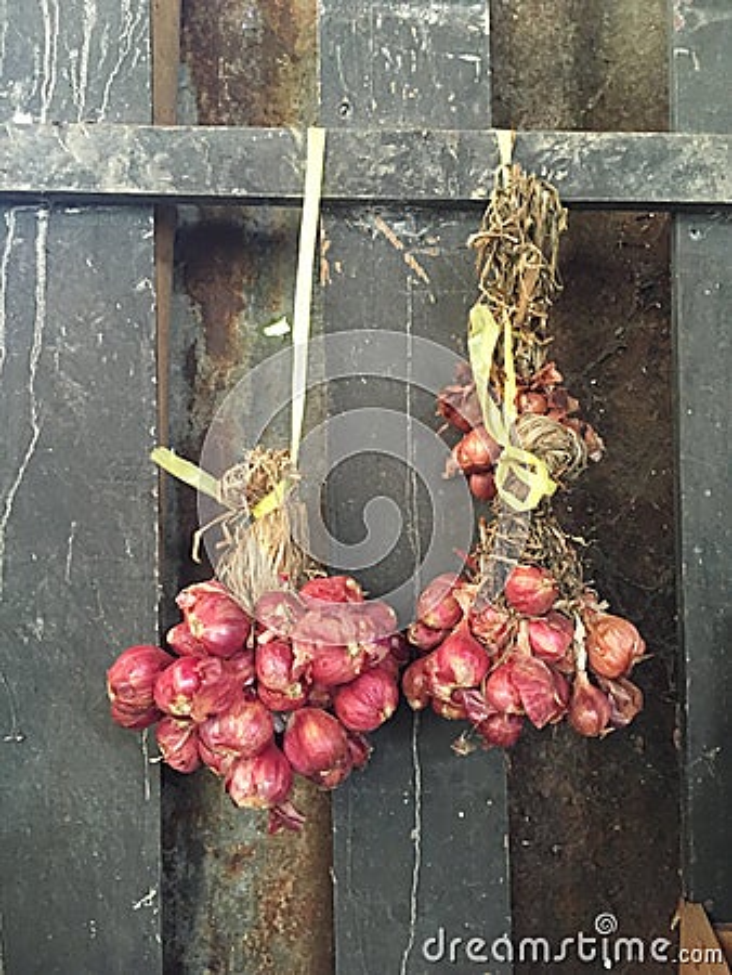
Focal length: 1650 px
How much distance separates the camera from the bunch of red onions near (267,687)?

approx. 32.8 inches

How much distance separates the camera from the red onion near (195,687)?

approx. 32.7 inches

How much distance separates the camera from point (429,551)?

approx. 37.1 inches

